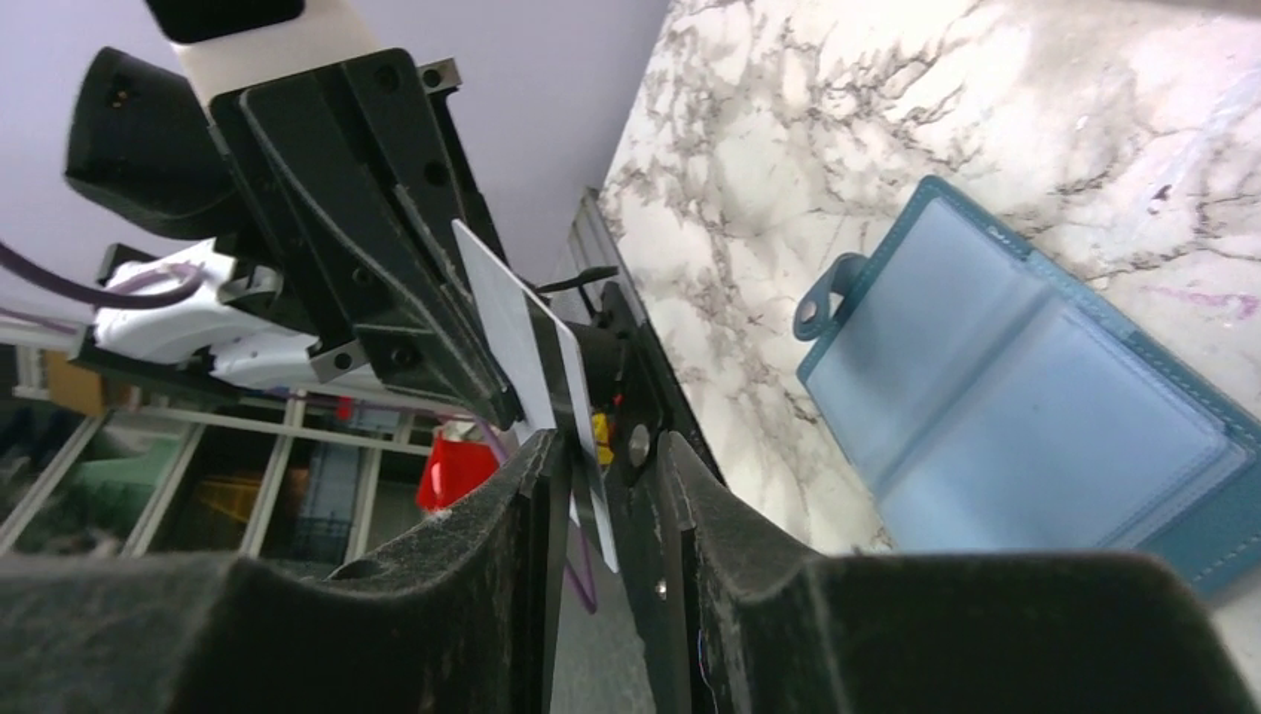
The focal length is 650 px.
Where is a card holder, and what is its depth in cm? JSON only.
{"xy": [1035, 438], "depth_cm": 18.7}
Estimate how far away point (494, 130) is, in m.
0.665
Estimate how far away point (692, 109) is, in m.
0.494
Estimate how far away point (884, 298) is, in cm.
25.3
